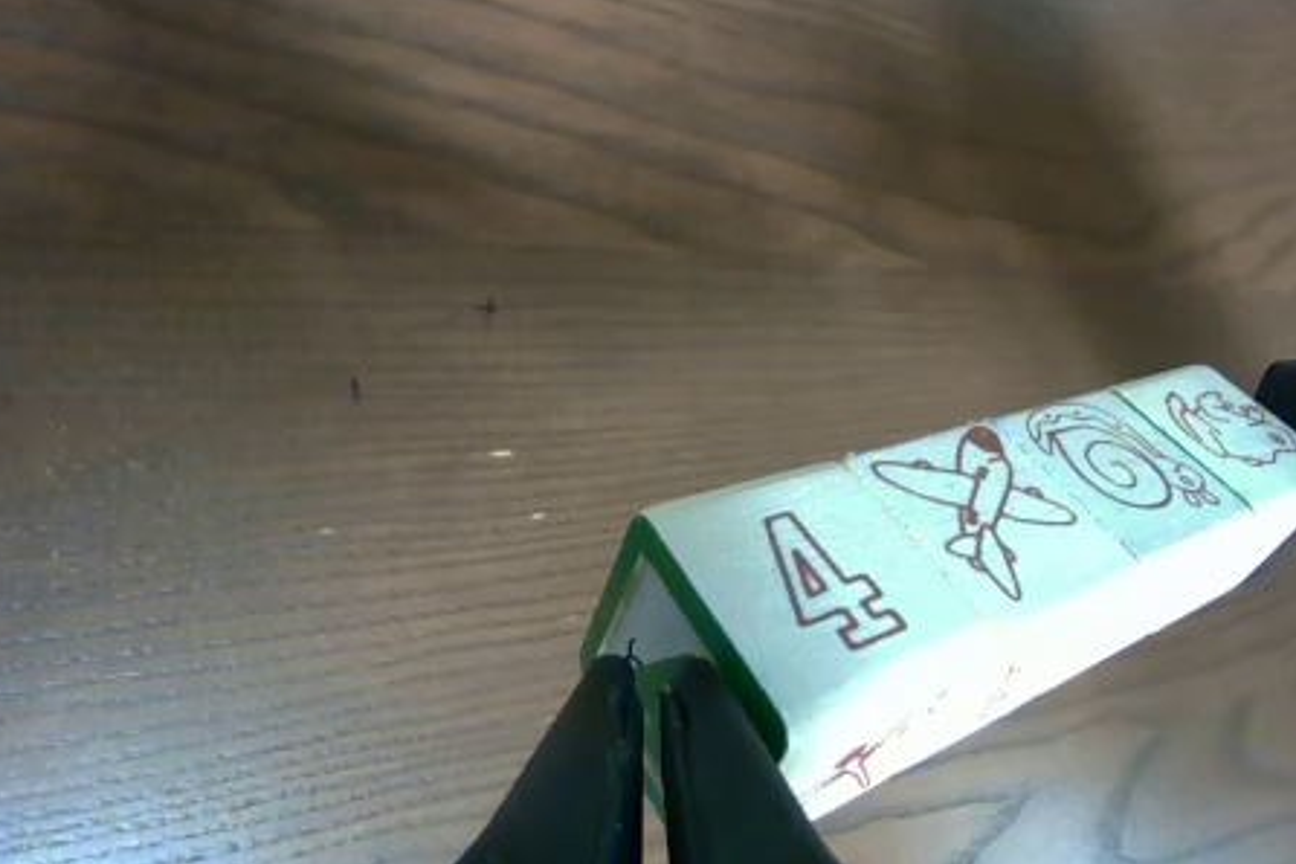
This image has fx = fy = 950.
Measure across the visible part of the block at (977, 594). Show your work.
Actual size ≈ 3.4 cm
Opposite edges: (897, 446), (1031, 693)
Size in pixels = √((1031 - 897)² + (693 - 446)²) = 281 px
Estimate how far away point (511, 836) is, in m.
0.060
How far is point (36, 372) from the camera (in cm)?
17.7
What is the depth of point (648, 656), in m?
0.104
